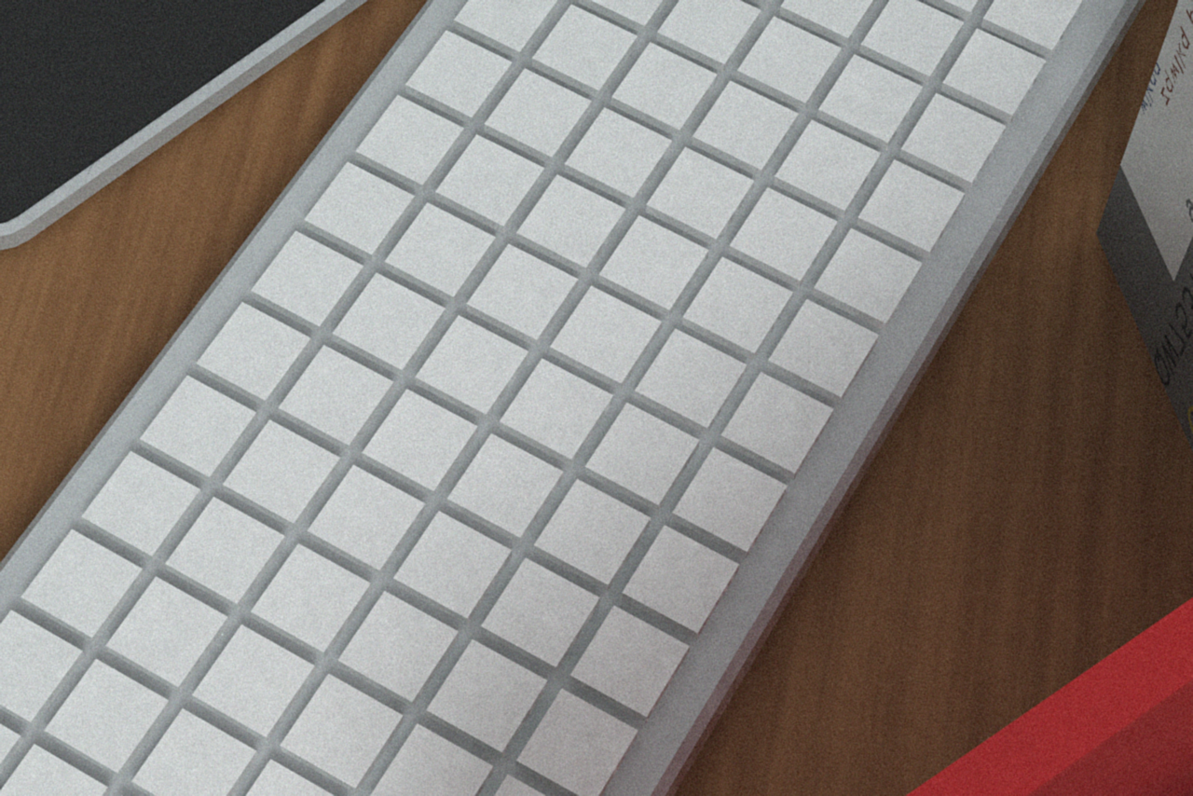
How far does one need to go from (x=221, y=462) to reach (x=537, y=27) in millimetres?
117

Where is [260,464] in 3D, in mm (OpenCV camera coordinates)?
(-64, 13, 486)

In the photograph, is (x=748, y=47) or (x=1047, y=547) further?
(x=748, y=47)

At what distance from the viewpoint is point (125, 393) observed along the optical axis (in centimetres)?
51.2

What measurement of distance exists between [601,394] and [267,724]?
9.1 centimetres

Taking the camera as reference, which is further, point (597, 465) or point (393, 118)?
point (393, 118)

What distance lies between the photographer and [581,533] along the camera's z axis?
48.1 cm

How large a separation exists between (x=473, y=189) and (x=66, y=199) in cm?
8.5

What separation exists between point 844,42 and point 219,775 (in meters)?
0.201

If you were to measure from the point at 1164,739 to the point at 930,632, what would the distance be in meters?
0.110

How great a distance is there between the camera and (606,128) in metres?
0.523

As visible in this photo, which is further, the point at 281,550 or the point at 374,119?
the point at 374,119

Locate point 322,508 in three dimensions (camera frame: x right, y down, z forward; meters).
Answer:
(-0.052, 0.021, 0.486)

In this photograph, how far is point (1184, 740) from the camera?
15.56 inches

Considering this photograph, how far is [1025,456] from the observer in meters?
0.509

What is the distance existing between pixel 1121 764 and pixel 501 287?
0.580 feet

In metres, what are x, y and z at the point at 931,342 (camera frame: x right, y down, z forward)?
(0.066, -0.011, 0.506)

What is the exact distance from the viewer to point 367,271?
1.674ft

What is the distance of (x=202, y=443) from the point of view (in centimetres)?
48.8

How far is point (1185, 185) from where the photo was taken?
0.480m

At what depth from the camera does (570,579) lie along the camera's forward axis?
479 mm

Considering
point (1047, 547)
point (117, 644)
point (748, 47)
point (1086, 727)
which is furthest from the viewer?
point (748, 47)

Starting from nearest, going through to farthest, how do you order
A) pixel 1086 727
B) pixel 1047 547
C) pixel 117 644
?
1. pixel 1086 727
2. pixel 117 644
3. pixel 1047 547
